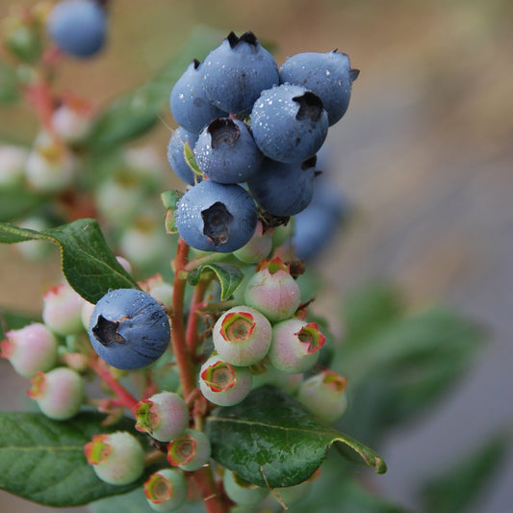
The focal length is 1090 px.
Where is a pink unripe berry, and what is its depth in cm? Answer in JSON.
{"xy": [273, 291], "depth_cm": 21.2}
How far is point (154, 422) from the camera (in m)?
0.214
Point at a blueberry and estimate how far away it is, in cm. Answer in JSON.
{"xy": [239, 73], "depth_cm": 19.8}
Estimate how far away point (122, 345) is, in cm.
20.4
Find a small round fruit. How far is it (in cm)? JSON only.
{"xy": [129, 328], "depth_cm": 20.3}
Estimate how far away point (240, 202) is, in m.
0.199
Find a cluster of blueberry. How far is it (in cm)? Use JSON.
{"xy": [250, 136], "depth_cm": 19.8}
